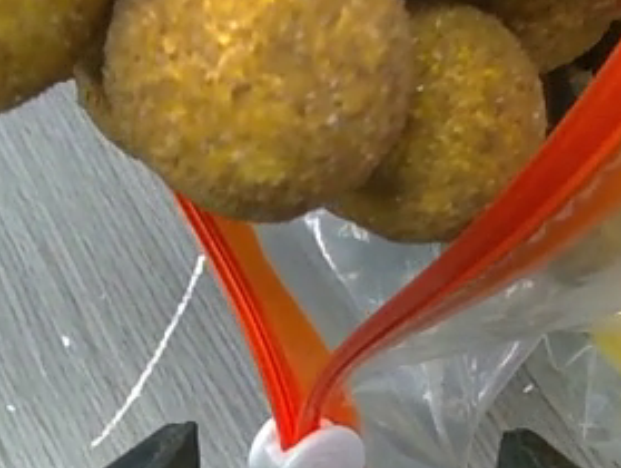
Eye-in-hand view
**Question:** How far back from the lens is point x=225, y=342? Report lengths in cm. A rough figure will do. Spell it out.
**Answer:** Twenty-four centimetres

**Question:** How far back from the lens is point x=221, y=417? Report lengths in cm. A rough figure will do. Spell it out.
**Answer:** Twenty-three centimetres

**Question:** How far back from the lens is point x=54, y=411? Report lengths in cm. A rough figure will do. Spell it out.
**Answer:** Twenty-four centimetres

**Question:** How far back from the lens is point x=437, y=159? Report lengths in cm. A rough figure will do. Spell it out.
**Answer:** Seven centimetres

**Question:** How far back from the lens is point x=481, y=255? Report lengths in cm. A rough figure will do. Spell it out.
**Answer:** Eight centimetres

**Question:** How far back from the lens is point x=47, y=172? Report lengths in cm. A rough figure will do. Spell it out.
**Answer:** Twenty-seven centimetres

